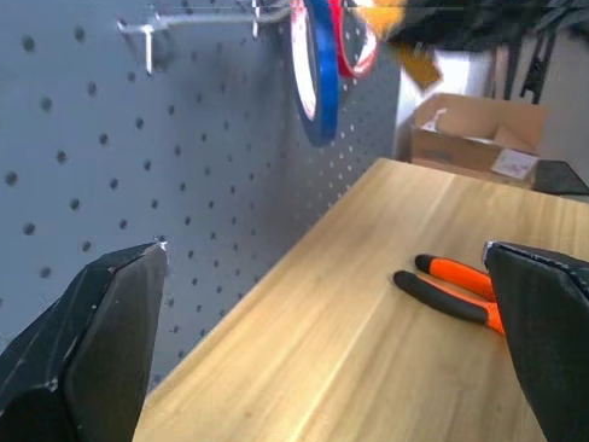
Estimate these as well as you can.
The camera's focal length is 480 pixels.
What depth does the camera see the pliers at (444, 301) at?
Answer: 383 mm
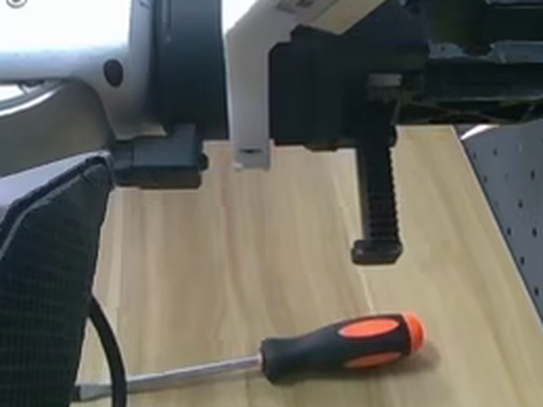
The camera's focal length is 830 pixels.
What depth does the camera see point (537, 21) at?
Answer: 233 mm
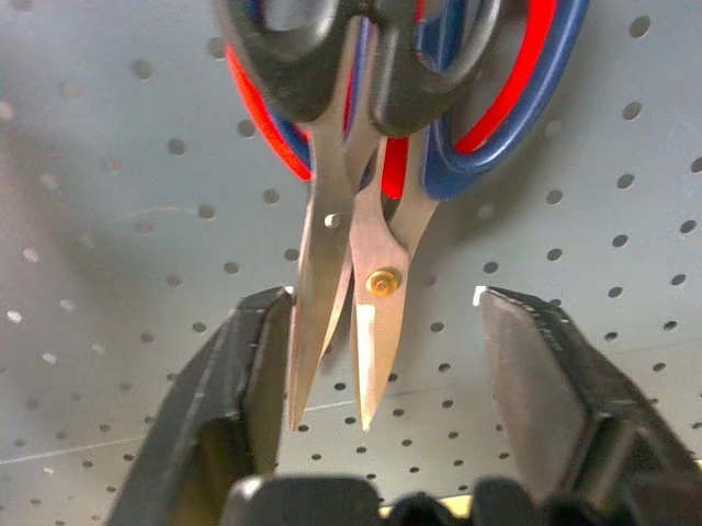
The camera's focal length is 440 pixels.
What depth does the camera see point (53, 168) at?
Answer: 137 mm
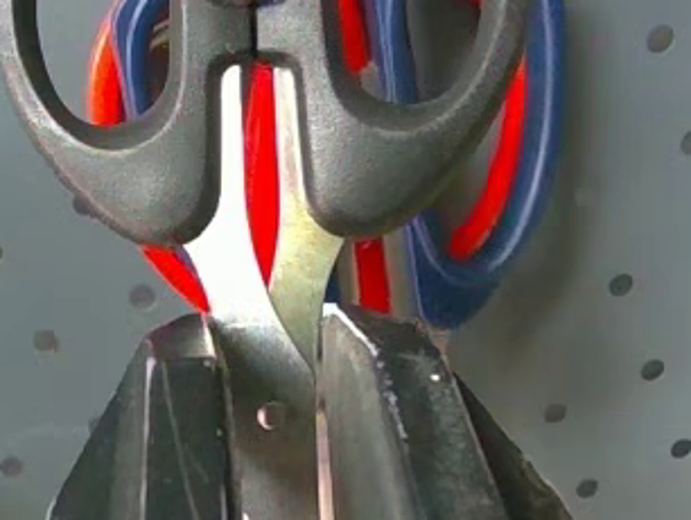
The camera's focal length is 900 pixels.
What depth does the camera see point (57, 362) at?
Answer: 212 mm
